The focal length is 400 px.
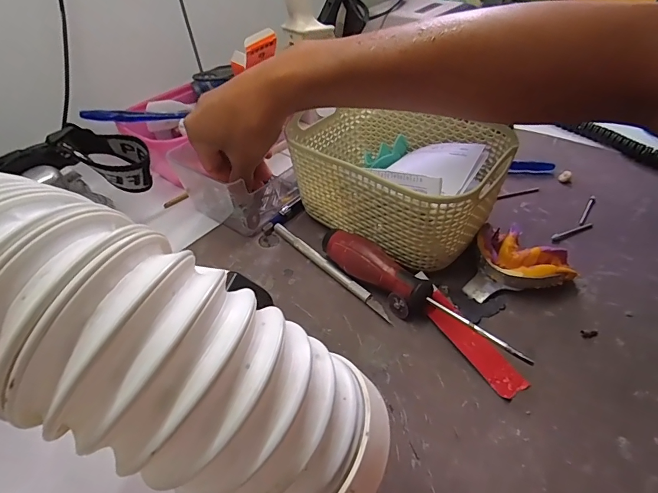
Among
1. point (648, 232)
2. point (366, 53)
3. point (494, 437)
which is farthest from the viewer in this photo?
point (648, 232)

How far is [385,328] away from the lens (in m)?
0.276

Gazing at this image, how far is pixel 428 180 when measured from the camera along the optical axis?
0.856ft

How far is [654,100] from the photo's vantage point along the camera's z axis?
0.224 metres

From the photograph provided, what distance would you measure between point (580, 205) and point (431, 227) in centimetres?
18.1

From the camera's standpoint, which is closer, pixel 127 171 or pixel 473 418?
pixel 473 418

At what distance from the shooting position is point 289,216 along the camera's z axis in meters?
0.364

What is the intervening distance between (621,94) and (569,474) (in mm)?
216

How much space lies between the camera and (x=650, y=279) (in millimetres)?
289

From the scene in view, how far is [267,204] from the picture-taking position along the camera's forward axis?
378mm

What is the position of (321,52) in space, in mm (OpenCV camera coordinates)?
(-4, -127, 261)

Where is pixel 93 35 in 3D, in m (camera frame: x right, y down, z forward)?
(-0.252, -0.227, 0.430)

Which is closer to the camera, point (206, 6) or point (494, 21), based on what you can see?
point (494, 21)

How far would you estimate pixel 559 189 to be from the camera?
1.218ft

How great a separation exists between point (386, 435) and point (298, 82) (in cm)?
22.5

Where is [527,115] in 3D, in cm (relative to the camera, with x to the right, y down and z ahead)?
(13.4, -8.8, 26.7)

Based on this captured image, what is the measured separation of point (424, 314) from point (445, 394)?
5.7 cm

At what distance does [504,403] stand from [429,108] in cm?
20.1

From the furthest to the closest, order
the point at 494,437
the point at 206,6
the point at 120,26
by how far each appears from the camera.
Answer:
1. the point at 206,6
2. the point at 120,26
3. the point at 494,437

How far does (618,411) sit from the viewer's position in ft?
0.740

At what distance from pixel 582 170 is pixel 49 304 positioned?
0.444 metres

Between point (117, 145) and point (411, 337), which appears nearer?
point (411, 337)

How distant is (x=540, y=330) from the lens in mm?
266
